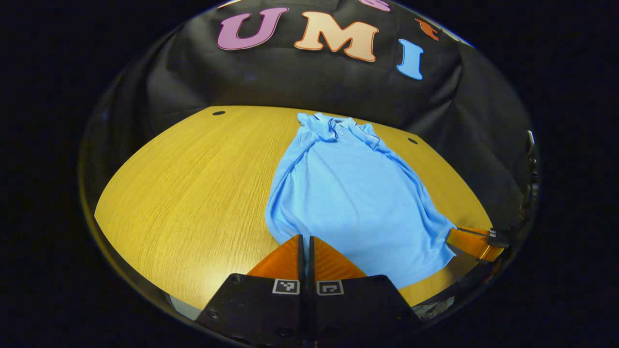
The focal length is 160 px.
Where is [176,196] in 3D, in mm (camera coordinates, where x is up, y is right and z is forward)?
(-38, -217, 182)

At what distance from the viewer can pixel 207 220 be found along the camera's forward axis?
168mm

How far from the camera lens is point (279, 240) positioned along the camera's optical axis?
0.159 meters

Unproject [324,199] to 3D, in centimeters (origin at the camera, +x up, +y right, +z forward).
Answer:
(-4.1, 2.3, 22.7)

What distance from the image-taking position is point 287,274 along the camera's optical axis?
78 mm

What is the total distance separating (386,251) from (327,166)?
0.200 metres

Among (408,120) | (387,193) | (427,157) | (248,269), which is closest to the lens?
(248,269)

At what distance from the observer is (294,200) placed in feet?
0.715

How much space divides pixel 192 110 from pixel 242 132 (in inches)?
19.23

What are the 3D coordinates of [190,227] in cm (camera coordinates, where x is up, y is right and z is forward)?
(-7.9, -15.9, 15.1)

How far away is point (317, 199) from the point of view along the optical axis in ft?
0.741

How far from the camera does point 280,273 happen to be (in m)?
0.079

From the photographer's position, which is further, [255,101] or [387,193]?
[255,101]

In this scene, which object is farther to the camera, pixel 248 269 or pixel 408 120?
pixel 408 120

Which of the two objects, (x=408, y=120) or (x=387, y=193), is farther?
(x=408, y=120)

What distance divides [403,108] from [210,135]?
0.772m

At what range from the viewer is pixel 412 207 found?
9.06 inches

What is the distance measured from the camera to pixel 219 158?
272 millimetres

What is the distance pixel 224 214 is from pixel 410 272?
27.1 centimetres

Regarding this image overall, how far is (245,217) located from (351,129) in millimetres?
426

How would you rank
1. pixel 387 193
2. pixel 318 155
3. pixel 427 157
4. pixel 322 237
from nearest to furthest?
pixel 322 237 → pixel 387 193 → pixel 318 155 → pixel 427 157

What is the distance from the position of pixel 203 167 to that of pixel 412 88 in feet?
2.734

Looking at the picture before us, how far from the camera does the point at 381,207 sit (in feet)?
0.745
